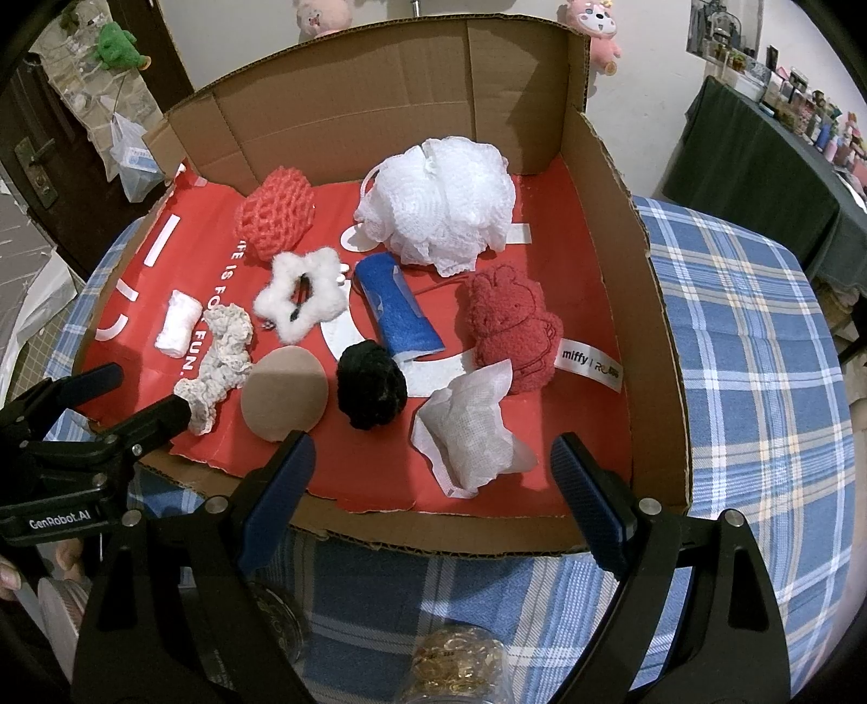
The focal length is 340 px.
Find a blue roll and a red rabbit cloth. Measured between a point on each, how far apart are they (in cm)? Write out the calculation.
Blue roll: at (407, 333), depth ≈ 16.9 cm
Red rabbit cloth: at (513, 326), depth ≈ 14.7 cm
Difference in the image plane ≈ 4.9 cm
Depth difference = 16.9 − 14.7 = 2.2 cm
Total distance = √(difference in the image plane² + depth difference²) = √(4.9² + 2.2²) = 5.4 cm
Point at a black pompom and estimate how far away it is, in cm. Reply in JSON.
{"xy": [371, 384], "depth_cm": 14.2}
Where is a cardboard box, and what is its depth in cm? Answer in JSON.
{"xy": [335, 103], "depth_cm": 20.1}
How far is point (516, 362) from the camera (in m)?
0.143
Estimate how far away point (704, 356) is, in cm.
15.7
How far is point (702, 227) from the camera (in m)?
0.208
